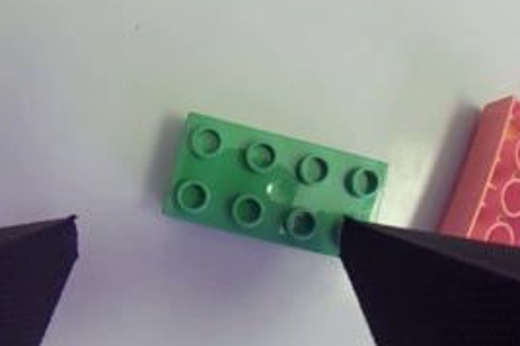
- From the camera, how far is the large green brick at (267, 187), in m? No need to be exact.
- 0.13 m
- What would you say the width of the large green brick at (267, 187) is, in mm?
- 30 mm
